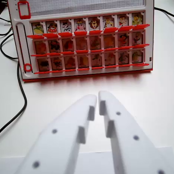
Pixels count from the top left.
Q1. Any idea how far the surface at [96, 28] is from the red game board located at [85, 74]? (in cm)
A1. About 10.5 cm apart.

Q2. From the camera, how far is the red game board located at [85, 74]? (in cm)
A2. The camera is 30.3 cm from the red game board located at [85, 74].

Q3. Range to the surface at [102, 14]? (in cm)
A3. That's 27.0 cm.

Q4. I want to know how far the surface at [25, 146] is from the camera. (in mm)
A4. Somewhere near 233 mm.

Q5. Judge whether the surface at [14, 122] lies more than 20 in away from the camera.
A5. No

